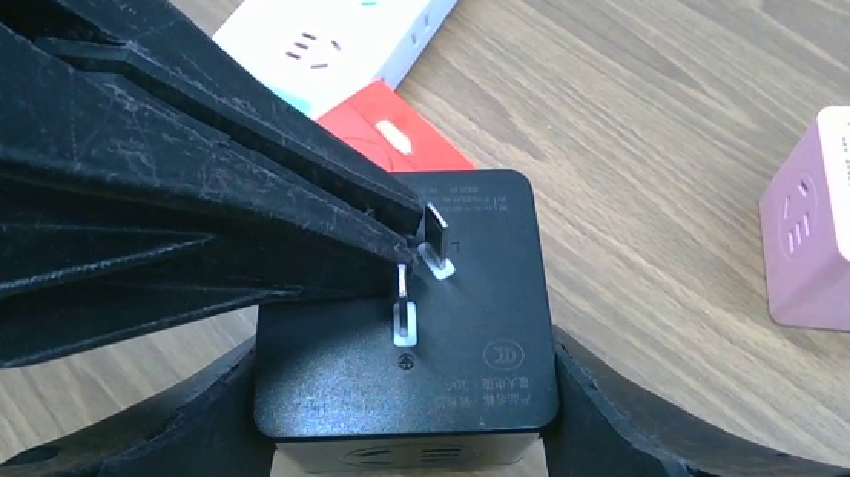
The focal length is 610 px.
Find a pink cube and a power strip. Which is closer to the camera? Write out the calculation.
Pink cube: at (840, 209), depth ≈ 18.7 cm
Power strip: at (345, 13), depth ≈ 27.5 cm
Depths: 18.7 < 27.5
Answer: pink cube
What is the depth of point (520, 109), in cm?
28.2
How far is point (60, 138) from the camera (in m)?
0.067
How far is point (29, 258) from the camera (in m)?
0.088
